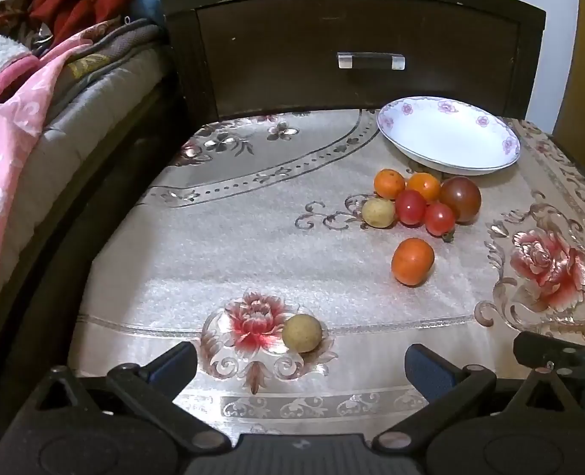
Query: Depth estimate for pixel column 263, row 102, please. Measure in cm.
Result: 43.9 cm
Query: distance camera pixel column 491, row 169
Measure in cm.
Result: 27.3 cm
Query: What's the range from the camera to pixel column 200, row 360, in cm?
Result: 20.3 cm
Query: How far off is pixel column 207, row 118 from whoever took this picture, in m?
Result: 0.455 m
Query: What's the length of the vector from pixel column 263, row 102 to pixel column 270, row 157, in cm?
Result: 12.2 cm
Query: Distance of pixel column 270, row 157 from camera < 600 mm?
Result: yes
